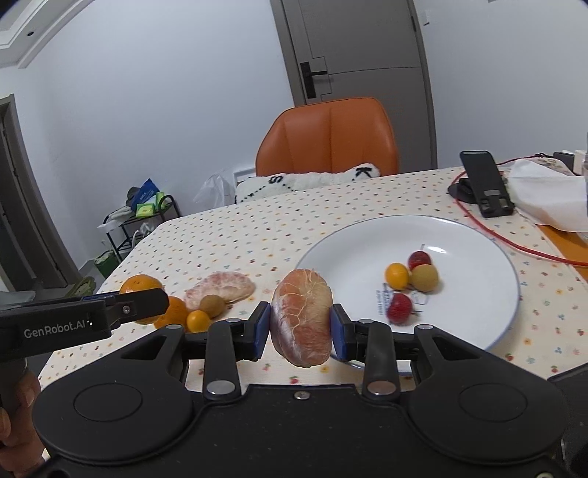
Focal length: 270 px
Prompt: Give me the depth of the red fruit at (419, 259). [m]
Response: 0.253 meters.

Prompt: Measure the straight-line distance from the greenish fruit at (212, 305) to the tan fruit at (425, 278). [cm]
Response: 21.3 centimeters.

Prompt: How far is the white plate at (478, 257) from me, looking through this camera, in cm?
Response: 23.1 centimeters.

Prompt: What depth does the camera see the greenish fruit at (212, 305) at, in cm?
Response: 27.4 centimeters.

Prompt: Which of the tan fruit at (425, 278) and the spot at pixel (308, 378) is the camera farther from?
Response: The tan fruit at (425, 278).

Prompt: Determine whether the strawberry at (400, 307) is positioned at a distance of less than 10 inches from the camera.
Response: Yes.

